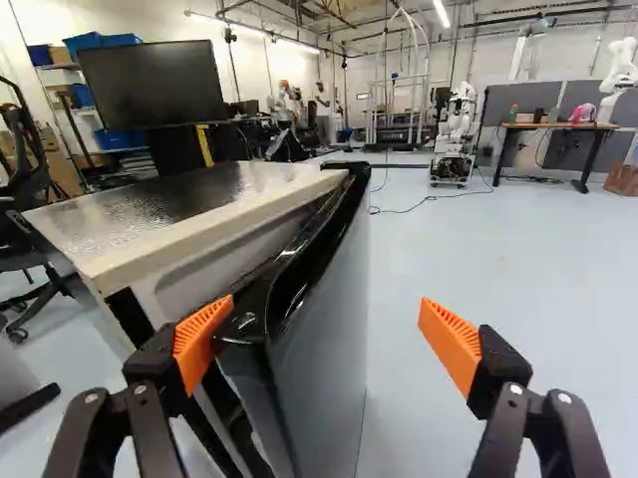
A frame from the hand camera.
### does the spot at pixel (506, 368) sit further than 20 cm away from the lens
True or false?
False.

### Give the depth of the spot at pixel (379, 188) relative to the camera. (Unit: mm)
The depth is 3313 mm.

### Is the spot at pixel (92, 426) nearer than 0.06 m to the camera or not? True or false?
False.

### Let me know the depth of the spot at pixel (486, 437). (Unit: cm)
8.5 cm, roughly.

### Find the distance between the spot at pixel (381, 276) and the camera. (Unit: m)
Approximately 1.504 m.

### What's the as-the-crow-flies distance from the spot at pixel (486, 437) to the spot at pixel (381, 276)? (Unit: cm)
That's roughly 144.8 cm.

